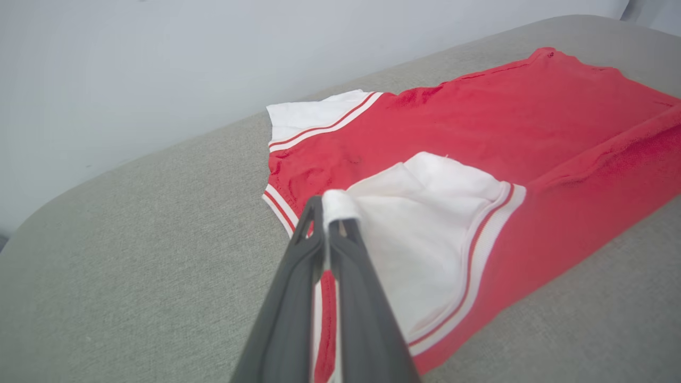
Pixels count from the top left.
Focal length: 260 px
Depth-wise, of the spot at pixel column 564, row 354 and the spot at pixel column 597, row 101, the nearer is the spot at pixel column 564, row 354.
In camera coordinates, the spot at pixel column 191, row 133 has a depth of 21.8 inches.
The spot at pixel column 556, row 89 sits 12.4 inches from the camera.
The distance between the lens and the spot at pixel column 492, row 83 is 13.2 inches.
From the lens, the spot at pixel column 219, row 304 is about 7.9 inches away.
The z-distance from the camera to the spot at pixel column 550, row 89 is 12.5 inches.
